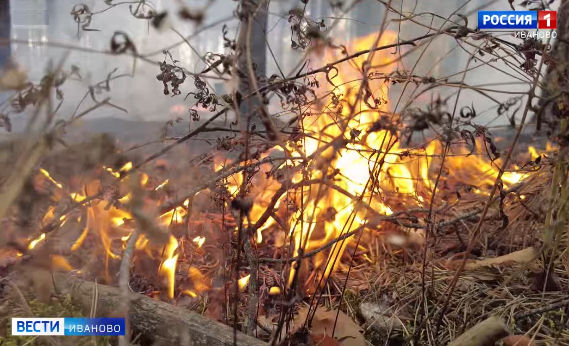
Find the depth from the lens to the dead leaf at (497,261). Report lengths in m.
Approx. 0.921 metres
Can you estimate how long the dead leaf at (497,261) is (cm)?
Approx. 13.0 centimetres
